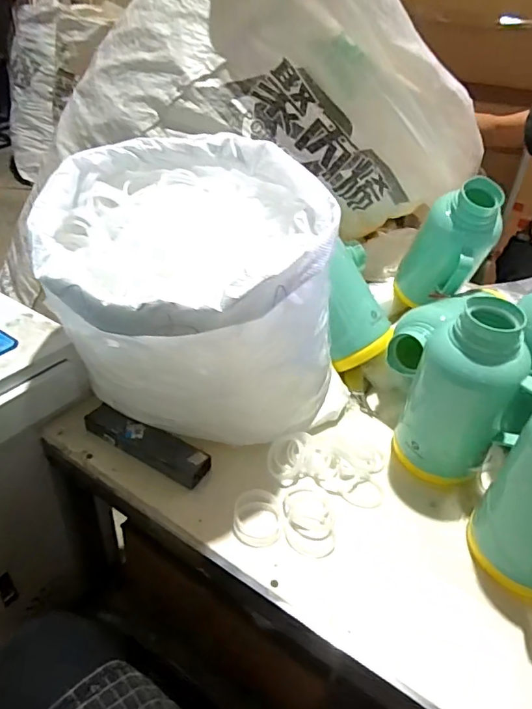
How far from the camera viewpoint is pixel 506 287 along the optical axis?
1.160m

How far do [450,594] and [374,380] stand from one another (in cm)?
36.4

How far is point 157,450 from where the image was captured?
2.194 ft

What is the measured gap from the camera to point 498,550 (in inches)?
22.49

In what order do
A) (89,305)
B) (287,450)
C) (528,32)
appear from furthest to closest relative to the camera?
(528,32), (287,450), (89,305)

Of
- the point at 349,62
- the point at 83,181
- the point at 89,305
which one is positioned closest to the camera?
the point at 89,305

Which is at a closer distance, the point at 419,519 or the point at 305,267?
the point at 305,267

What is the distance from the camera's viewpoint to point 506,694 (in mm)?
496

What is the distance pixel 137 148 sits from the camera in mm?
679

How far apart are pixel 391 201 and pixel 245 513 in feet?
2.241

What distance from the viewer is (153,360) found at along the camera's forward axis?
54.4 cm

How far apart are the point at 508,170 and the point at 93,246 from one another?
202.9 centimetres

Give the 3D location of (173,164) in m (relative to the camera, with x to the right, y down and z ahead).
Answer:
(-0.130, -0.269, 0.687)

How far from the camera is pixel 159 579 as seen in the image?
2.892ft

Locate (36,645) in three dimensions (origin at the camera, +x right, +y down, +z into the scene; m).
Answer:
(-0.209, 0.266, 0.444)

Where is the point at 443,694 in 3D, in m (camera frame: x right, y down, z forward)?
(0.180, 0.344, 0.492)

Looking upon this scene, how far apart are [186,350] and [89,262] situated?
0.149 metres

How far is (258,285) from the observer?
0.473 metres

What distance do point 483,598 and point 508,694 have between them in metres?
0.097

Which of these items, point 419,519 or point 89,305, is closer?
point 89,305

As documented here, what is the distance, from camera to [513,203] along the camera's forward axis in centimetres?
219.9

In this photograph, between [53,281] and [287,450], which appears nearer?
[53,281]

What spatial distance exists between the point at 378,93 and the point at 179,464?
2.369 feet
